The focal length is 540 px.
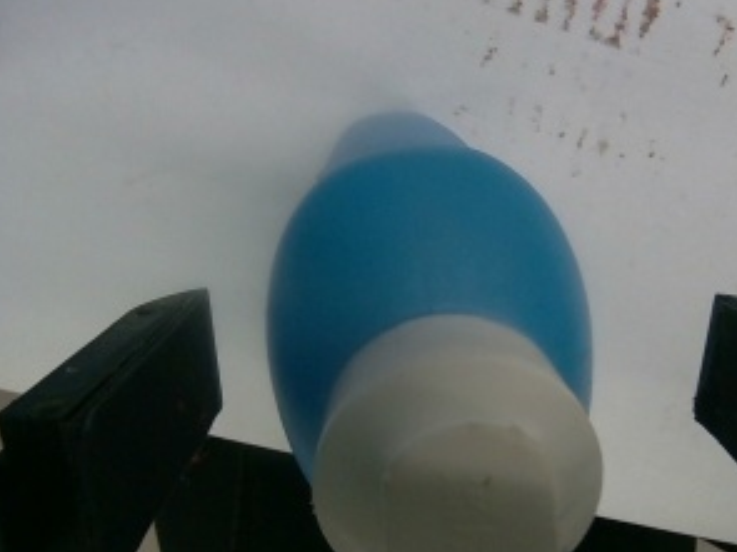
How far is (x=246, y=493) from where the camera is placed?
1.245ft

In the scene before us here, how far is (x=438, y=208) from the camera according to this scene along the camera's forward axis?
0.079 metres

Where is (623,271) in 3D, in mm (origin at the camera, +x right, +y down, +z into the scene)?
(121, -2, 249)

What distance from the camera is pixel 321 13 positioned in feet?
0.709

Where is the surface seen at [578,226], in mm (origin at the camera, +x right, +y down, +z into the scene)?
(96, -23, 242)

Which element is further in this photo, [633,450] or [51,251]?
[633,450]

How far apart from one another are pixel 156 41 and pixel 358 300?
0.192 metres

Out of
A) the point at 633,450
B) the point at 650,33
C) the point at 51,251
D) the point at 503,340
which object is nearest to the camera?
the point at 503,340

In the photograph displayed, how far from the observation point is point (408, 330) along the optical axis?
6.8cm

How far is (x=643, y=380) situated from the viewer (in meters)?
0.268

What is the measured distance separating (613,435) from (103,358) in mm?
272

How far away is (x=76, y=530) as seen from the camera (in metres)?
0.063

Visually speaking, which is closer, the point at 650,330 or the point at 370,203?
the point at 370,203

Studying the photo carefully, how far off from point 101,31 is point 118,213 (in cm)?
7.3

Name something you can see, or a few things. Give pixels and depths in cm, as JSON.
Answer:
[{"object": "white cap", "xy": [435, 340], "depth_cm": 6.3}]

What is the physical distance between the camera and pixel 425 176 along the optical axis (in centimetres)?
8.2

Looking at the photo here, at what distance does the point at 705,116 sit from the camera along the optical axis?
225 millimetres

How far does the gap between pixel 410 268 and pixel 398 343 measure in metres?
0.014
